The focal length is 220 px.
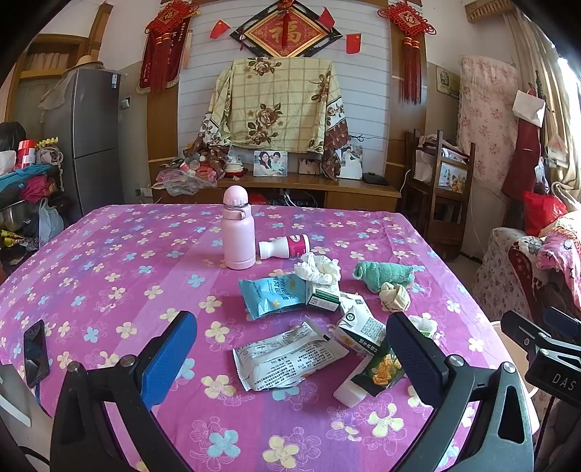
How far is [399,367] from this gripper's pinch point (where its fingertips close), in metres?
0.16

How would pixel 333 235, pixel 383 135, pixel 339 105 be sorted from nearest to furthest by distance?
1. pixel 333 235
2. pixel 339 105
3. pixel 383 135

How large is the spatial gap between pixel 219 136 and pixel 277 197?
638 mm

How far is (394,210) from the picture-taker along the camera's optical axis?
4.899 ft

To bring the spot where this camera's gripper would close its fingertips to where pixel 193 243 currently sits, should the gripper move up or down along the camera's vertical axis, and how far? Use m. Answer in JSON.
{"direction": "up", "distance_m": 0.050}

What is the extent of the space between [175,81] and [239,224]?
181.8 cm

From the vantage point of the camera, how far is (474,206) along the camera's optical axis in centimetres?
124.5

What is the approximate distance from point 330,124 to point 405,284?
1300 millimetres

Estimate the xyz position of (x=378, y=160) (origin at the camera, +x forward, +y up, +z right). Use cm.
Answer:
(163.0, 73.4, 72.9)

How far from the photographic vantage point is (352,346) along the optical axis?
0.834 ft

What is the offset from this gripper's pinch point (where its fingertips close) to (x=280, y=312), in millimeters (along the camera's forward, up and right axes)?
(224, -69, -15)

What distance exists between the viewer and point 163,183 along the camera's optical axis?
4.310ft

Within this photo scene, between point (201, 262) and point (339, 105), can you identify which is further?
point (339, 105)

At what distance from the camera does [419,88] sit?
1.25 meters

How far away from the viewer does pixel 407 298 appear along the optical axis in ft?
1.10

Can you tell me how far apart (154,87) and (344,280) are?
6.782 feet

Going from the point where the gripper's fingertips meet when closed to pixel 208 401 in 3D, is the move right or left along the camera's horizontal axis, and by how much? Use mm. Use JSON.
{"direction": "left", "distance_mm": 97}

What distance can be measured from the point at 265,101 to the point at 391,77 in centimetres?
105.8

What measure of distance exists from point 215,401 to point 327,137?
1.52 m

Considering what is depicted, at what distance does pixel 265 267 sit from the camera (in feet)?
1.54

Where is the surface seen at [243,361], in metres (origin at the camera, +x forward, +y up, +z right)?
(0.254, -0.142, -0.059)

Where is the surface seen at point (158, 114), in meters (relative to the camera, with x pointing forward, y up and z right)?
(1.422, 1.174, -1.137)

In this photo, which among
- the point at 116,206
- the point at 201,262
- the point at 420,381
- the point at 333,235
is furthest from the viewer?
the point at 116,206

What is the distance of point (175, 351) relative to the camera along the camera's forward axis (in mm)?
81

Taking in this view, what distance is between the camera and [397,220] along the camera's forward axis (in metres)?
0.76

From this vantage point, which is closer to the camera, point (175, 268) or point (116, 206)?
point (175, 268)

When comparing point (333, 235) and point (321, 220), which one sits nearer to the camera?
point (333, 235)
